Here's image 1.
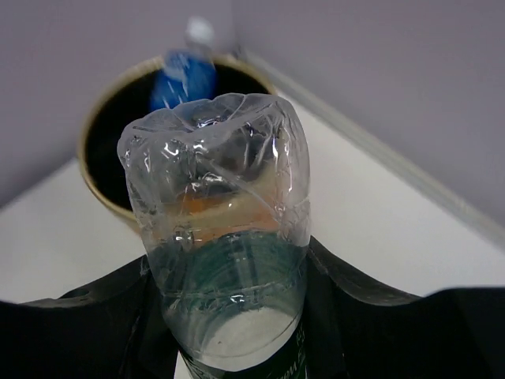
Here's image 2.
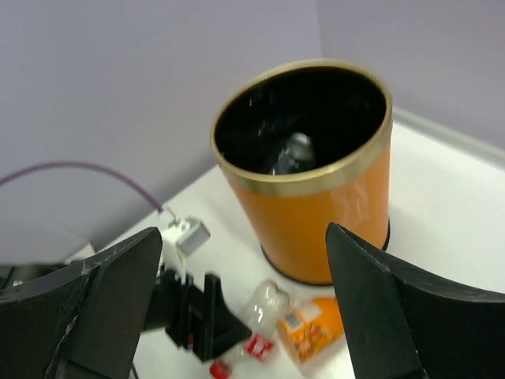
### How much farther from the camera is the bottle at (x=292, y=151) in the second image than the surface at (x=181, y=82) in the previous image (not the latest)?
15.6 cm.

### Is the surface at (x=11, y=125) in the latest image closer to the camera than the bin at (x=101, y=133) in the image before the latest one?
Nope.

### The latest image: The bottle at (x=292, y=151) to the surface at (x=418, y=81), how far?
34.4 cm.

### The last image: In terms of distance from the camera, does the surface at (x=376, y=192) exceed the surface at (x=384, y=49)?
Nope.

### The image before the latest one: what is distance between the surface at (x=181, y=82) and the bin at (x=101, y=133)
11.0 cm.

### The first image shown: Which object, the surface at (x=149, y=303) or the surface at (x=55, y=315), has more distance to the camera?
The surface at (x=149, y=303).

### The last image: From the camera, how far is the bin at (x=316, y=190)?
32.0 cm.

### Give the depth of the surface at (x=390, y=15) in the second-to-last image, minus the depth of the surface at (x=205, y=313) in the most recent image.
9.8 cm.

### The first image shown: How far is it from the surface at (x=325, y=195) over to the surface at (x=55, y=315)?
54.7 cm.

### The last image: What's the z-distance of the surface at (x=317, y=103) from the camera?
47.2 cm.

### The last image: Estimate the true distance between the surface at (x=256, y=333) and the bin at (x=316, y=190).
23.7 cm.

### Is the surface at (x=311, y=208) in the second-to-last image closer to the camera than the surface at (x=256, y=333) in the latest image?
Nope.

